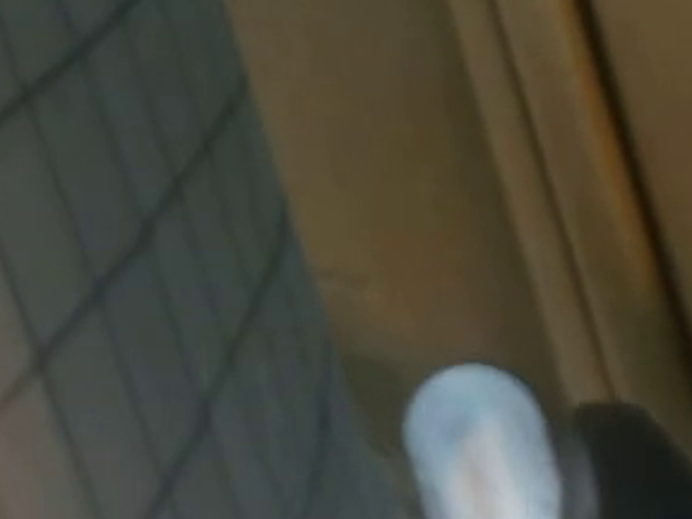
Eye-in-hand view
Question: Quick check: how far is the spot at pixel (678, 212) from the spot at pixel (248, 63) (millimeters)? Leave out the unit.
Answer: 52

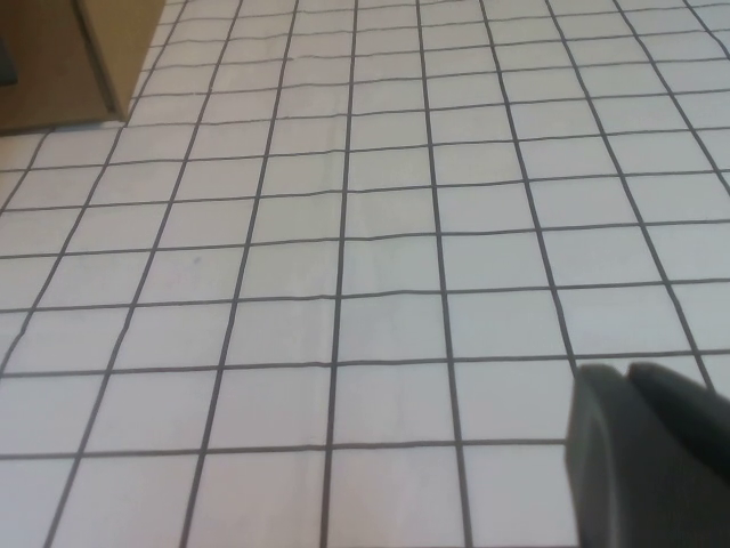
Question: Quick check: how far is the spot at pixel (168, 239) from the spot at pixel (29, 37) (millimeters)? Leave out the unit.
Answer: 158

